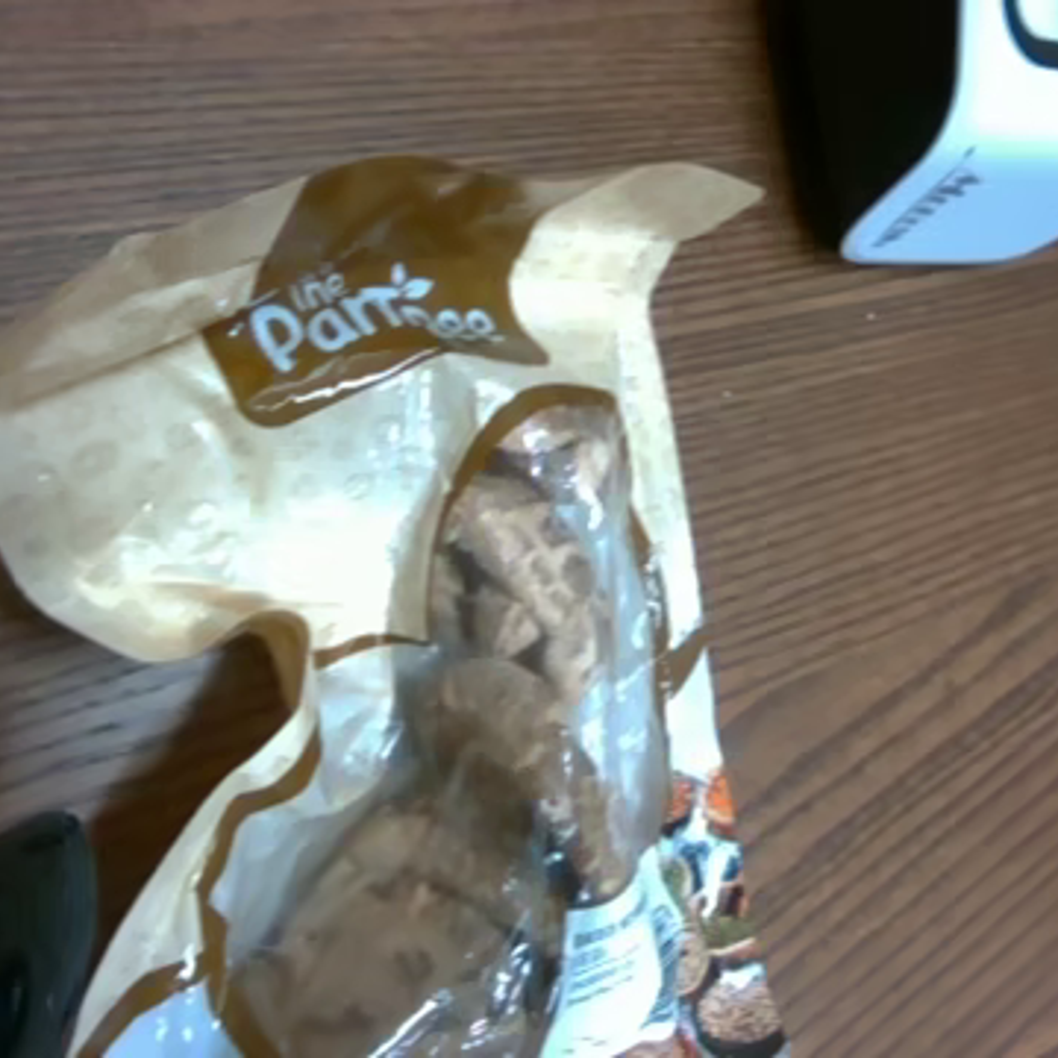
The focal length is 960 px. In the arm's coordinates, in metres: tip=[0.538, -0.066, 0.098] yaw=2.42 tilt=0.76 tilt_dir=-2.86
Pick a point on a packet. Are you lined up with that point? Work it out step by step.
Packet: at (307, 439)
Spot straight below the gripper: (371, 790)
Error right in the image ~ -0.014 m
Error up in the image ~ 0.060 m
Image right, in the arm's axes = (cos(yaw), sin(yaw)) = (cos(2.42), sin(2.42)) = (-0.751, 0.661)
Image up, in the arm's axes = (-sin(yaw), cos(yaw)) = (-0.661, -0.751)
Move = error right * image right + error up * image up = -0.014 * (-0.751, 0.661) + 0.060 * (-0.661, -0.751) = (-0.029, -0.054) m
Goal = tip + move = (0.538, -0.066) + (-0.029, -0.054) = (0.509, -0.120) m
Distance to move = sqrt((-0.029)**2 + (-0.054)**2) = 0.061 m
Lined up (within 0.02 m)? 0.061 >= 0.02, so no
